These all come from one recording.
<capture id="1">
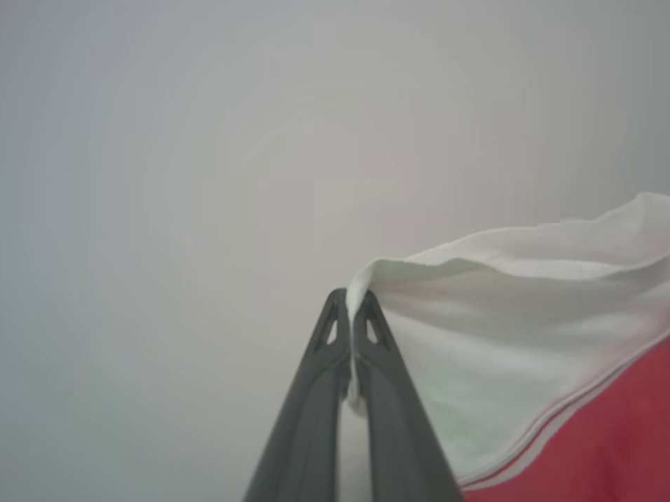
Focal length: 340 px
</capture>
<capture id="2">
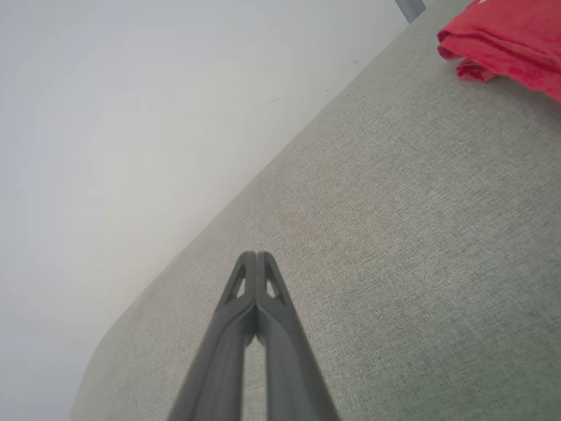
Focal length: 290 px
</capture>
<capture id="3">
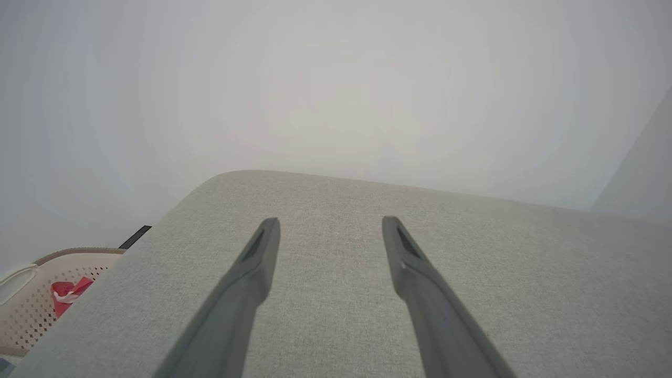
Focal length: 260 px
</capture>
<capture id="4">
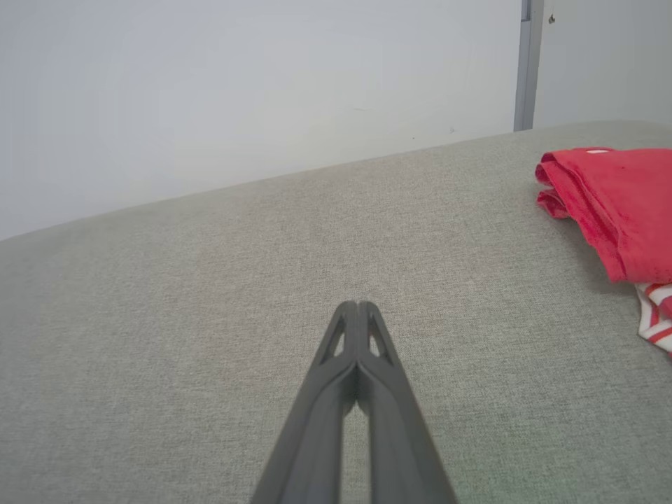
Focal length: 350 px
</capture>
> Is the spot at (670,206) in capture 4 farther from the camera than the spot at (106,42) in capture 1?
Nope
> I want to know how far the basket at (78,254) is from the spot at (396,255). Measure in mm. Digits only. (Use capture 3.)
805
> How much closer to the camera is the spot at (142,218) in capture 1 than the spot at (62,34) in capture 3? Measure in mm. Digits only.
165
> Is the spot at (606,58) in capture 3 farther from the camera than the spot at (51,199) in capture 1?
Yep
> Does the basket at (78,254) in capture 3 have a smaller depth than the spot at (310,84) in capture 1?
Nope
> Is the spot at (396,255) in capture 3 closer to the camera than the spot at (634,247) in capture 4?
Yep
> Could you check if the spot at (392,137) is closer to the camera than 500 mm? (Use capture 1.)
Yep
